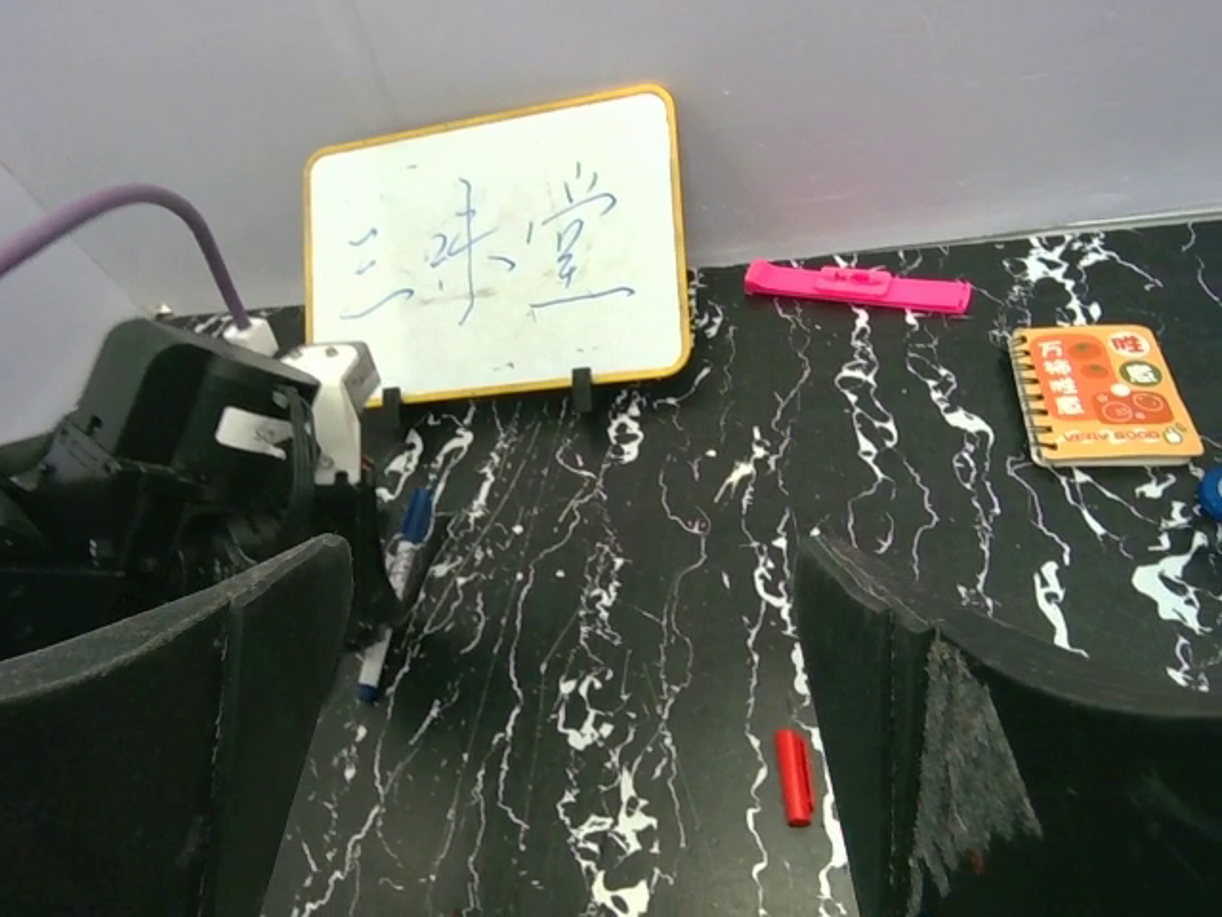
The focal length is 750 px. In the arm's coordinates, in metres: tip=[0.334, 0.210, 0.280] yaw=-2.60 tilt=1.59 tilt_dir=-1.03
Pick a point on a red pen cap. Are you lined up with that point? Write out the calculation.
Red pen cap: at (791, 746)
Where the gripper would land if it went straight down: (742, 861)
Offset right in the image ≈ 0.030 m
Offset up in the image ≈ 0.046 m
Image right, in the arm's axes = (cos(yaw), sin(yaw)) = (cos(-2.60), sin(-2.60)) = (-0.857, -0.516)
Image up, in the arm's axes = (-sin(yaw), cos(yaw)) = (0.516, -0.857)
Move = offset right × image right + offset up × image up = 0.030 × (-0.857, -0.516) + 0.046 × (0.516, -0.857) = (-0.002, -0.055) m
Target = tip + move = (0.334, 0.210) + (-0.002, -0.055) = (0.332, 0.155) m
Distance to move = √((-0.002)² + (-0.055)²) = 0.055 m
Lined up (within 0.02 m)? 0.055 ≥ 0.02, so no
